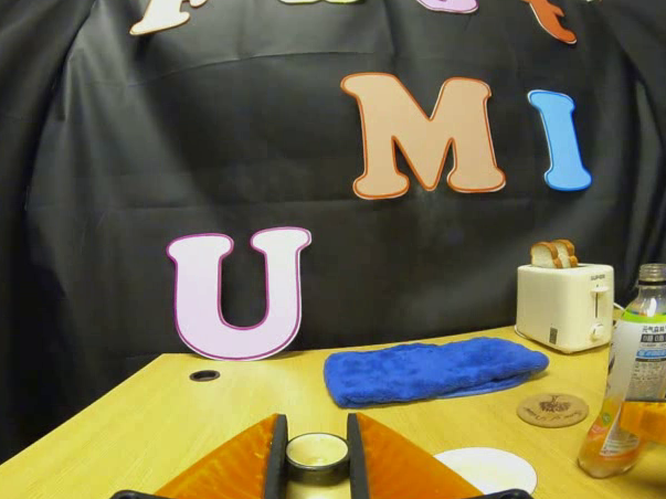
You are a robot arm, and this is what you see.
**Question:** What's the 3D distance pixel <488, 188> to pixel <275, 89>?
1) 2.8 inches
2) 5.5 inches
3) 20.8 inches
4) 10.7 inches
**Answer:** 3) 20.8 inches

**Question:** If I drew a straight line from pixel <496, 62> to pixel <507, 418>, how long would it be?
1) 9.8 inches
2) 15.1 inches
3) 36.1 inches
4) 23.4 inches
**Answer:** 3) 36.1 inches

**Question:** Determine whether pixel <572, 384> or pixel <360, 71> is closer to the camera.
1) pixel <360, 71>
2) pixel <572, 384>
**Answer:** 2) pixel <572, 384>

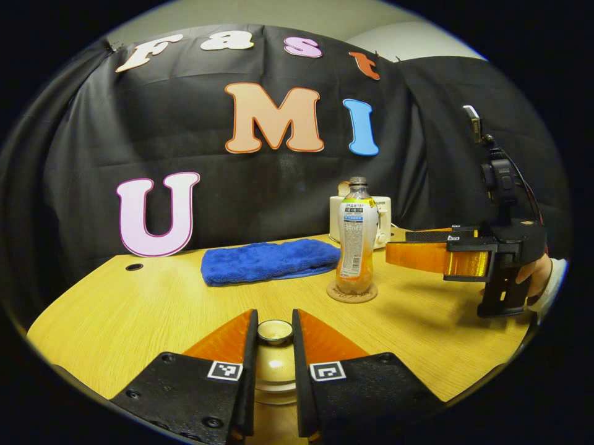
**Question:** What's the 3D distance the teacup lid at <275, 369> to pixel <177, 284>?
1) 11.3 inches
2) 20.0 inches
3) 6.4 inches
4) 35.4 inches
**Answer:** 1) 11.3 inches

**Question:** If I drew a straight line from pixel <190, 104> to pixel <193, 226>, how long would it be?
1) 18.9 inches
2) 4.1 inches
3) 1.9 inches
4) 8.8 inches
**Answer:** 1) 18.9 inches

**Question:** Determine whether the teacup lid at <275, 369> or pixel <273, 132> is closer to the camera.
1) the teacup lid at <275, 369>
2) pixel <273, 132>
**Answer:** 1) the teacup lid at <275, 369>

